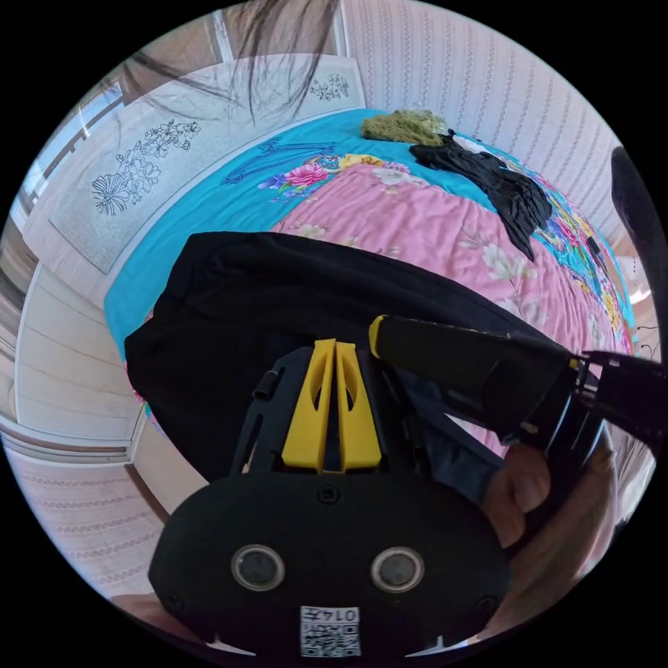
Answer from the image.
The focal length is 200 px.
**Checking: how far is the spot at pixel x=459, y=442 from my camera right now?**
19.3cm

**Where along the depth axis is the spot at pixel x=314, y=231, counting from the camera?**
33.3cm

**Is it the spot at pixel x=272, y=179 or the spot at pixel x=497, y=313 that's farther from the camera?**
the spot at pixel x=272, y=179

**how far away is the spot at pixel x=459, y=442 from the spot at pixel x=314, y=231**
40.6cm

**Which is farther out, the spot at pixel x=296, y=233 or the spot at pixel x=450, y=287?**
the spot at pixel x=296, y=233

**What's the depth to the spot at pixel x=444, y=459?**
19.0cm

